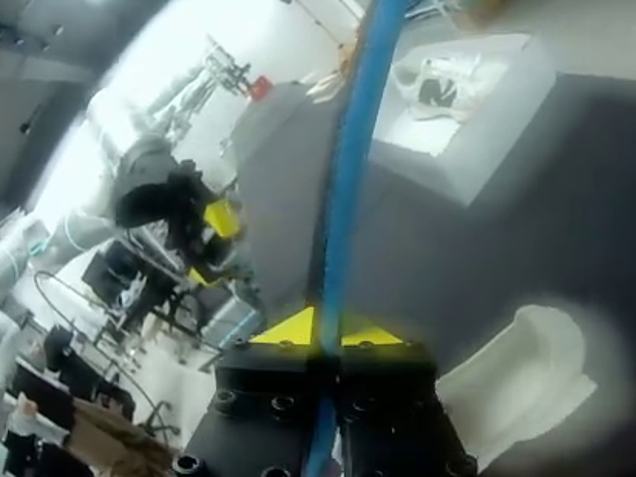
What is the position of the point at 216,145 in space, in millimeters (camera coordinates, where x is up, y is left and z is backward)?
(1194, 1353, -4054)

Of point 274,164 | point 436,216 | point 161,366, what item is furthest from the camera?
point 161,366

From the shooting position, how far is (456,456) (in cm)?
5.5

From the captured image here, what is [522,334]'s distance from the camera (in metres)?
0.20

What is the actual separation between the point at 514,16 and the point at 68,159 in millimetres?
5490

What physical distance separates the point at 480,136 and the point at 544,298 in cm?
23.1

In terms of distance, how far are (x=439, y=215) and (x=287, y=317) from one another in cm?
32.5

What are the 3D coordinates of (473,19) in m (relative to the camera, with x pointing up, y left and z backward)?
(1.960, -1.429, -2.233)

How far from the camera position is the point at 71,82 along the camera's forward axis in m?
3.12

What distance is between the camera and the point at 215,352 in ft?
7.57

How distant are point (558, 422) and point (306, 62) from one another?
473.2 centimetres

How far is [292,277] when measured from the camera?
0.67 meters

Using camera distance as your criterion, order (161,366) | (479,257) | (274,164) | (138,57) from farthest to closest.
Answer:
(138,57), (161,366), (274,164), (479,257)

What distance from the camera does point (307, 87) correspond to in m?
1.86

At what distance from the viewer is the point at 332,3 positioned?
383.1cm

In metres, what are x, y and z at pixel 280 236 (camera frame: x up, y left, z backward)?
(0.003, 0.096, -0.828)

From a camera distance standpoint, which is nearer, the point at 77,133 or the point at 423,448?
the point at 423,448

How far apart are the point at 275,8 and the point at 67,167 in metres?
3.68

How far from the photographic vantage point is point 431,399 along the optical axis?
73 mm

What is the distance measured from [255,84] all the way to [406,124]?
3786 mm

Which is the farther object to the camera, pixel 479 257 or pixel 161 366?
pixel 161 366

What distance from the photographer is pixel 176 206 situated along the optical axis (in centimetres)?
38.8

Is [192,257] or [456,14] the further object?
[456,14]
